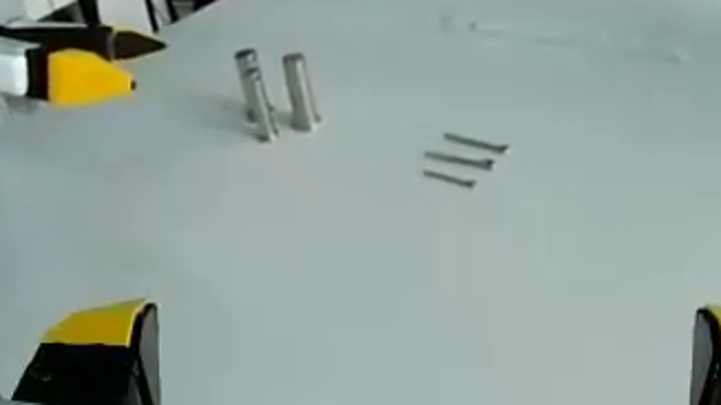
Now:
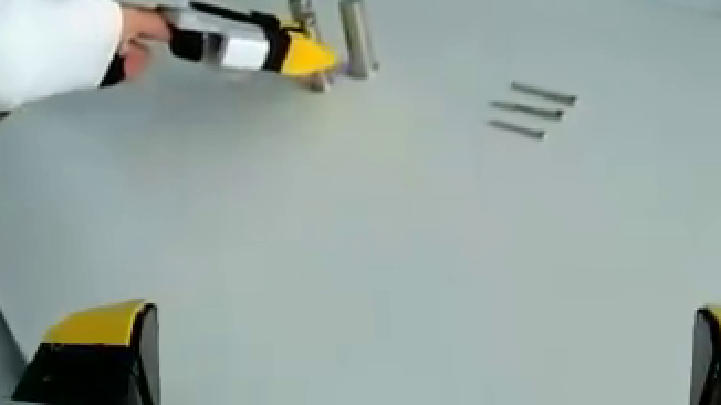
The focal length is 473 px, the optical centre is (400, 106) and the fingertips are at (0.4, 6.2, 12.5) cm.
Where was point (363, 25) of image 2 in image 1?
[306, 81]
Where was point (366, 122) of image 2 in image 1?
[309, 171]
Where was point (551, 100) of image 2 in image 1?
[483, 150]
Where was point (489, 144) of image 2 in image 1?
[425, 192]
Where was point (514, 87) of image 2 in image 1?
[447, 137]
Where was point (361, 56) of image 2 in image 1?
[304, 110]
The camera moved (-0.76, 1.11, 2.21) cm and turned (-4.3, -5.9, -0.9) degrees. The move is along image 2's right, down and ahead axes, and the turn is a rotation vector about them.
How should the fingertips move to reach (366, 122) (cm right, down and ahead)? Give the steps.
In image 1: (309, 171)
Lens distortion: too large to triangulate
Depth: about 33.2 cm
Right of the camera = (x - centre x) * depth / focal length = (366 - 400) * 33.2 / 473 = -2.4 cm
Down from the camera = (y - centre y) * depth / focal length = (122 - 106) * 33.2 / 473 = 1.1 cm
Offset = (right, down, depth) - fingertips = (-2.4, 1.1, 33.2) - (0.4, 6.2, 12.5) = (-2.8, -5.1, 20.7) cm
If I closed now, would that point be between the fingertips? no
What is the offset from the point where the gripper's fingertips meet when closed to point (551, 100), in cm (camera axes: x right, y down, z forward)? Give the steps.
In image 1: (483, 150)
Lens distortion: too large to triangulate
Depth: about 32.4 cm
Right of the camera: about 10.8 cm
Down from the camera: about -0.4 cm
Offset = (right, down, depth) - fingertips = (10.8, -0.4, 32.4) - (0.4, 6.2, 12.5) = (10.4, -6.6, 19.9) cm
If I closed now, would that point be between the fingertips? no
